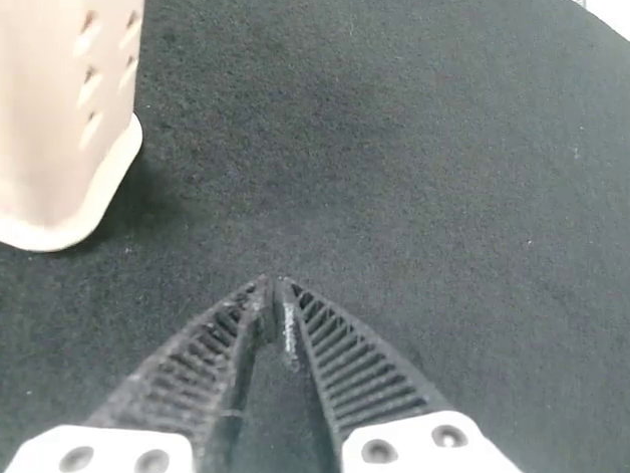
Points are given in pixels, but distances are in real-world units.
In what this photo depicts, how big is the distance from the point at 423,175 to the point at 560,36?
218mm

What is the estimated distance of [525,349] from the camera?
9.61 inches

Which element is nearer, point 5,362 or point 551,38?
point 5,362

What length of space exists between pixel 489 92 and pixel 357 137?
0.388 feet

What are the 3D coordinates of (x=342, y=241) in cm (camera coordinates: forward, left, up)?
(23.7, -1.5, -0.3)

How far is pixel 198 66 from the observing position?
25.2 centimetres

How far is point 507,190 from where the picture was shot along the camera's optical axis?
286 mm

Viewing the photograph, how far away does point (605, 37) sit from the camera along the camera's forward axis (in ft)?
1.307

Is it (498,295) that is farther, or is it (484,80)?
(484,80)

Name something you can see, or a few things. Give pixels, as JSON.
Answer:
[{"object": "basket", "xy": [66, 114]}]

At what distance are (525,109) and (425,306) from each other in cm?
18.0

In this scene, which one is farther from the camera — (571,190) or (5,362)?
(571,190)

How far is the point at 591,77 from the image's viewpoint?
0.364 metres

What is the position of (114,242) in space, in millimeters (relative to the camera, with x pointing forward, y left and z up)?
(203, 88, -3)

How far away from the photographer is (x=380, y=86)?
0.288 metres

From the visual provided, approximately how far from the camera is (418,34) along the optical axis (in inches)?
12.51

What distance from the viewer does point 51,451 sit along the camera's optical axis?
0.074 meters

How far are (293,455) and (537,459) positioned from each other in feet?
0.412
